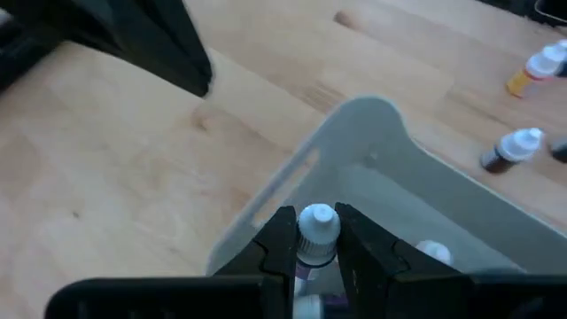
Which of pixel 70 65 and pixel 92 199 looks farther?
pixel 70 65

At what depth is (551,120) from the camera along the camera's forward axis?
223 mm

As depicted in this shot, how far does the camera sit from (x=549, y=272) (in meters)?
0.177

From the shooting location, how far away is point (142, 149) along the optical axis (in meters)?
0.279

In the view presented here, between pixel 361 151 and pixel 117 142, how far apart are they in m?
0.239

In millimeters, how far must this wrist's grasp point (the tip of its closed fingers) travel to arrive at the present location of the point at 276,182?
54

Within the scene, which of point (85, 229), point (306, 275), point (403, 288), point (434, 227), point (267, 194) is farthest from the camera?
point (85, 229)

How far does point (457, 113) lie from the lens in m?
0.238

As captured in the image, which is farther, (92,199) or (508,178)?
(92,199)

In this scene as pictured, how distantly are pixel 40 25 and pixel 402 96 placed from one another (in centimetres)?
24.7

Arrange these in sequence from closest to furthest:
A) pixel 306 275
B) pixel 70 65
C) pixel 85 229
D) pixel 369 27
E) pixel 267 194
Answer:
pixel 306 275 < pixel 267 194 < pixel 85 229 < pixel 369 27 < pixel 70 65

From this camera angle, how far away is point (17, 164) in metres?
0.298

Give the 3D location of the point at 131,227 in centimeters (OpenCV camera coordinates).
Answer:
(-13.3, 5.6, 24.6)

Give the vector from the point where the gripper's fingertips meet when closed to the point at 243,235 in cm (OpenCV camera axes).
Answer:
(-3.3, 2.0, 4.6)

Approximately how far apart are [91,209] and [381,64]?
30.2 centimetres

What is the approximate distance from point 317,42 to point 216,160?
0.530ft

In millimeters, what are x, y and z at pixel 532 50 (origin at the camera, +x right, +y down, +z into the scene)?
(218, -99, 251)

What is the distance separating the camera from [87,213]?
0.850 ft

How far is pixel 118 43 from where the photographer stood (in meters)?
0.112

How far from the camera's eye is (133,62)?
119mm

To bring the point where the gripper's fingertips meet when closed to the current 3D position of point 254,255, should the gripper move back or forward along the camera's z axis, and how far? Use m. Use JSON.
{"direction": "back", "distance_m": 0.043}

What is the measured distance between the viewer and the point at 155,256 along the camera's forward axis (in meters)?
0.232

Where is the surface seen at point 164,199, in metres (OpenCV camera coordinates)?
(-0.107, 0.033, 0.252)

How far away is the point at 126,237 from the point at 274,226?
0.212 m

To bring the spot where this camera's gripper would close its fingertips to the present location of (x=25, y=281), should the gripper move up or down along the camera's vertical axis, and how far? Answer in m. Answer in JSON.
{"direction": "down", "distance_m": 0.082}

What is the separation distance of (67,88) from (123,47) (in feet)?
0.977

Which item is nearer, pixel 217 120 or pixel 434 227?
pixel 434 227
